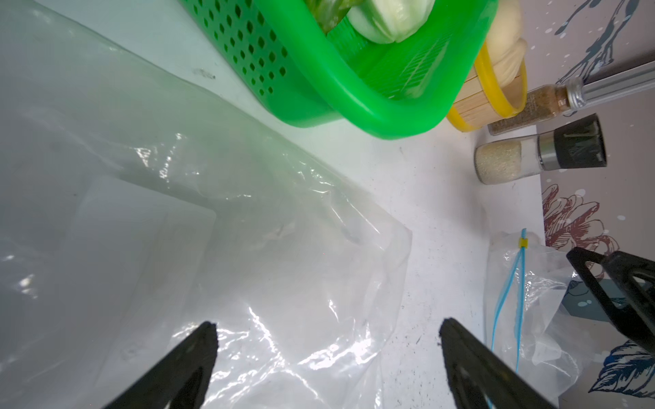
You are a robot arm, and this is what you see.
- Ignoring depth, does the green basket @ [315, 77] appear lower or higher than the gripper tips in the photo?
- higher
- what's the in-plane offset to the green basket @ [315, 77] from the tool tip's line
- 0.2in left and 3.4in up
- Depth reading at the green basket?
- 3.1in
